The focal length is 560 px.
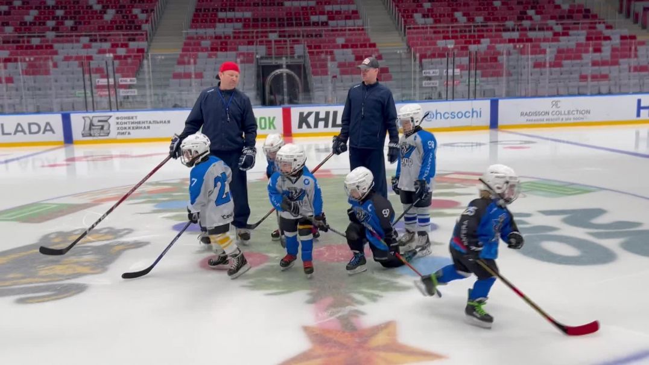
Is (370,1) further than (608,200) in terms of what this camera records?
Yes

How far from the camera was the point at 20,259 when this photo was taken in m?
4.64

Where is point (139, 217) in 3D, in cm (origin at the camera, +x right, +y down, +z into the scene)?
(-196, 38, 599)

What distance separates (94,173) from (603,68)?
40.9 ft

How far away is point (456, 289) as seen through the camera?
3.73 meters

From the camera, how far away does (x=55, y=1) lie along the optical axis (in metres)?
20.9

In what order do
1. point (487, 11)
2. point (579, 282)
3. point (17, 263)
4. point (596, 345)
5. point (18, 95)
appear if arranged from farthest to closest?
1. point (487, 11)
2. point (18, 95)
3. point (17, 263)
4. point (579, 282)
5. point (596, 345)

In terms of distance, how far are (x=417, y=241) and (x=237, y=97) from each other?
1937 mm

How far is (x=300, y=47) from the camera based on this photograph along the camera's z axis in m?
15.2

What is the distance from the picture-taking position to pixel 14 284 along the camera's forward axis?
4.04 meters

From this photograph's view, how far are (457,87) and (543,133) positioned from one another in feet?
8.05

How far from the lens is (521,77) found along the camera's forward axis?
14367mm

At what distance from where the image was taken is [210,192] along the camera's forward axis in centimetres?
391

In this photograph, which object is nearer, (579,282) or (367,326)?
(367,326)

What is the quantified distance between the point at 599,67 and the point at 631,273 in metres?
12.2

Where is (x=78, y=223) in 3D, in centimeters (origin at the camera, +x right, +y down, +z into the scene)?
(-253, 42, 579)

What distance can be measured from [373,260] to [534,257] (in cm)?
125

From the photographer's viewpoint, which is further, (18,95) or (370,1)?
(370,1)

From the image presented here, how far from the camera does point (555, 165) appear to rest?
28.5ft

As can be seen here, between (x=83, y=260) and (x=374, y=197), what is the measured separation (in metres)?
2.44

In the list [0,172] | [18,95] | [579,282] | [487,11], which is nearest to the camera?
[579,282]

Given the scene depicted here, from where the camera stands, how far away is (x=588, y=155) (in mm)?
9523

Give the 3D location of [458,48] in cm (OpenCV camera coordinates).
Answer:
(343, -343, 1448)
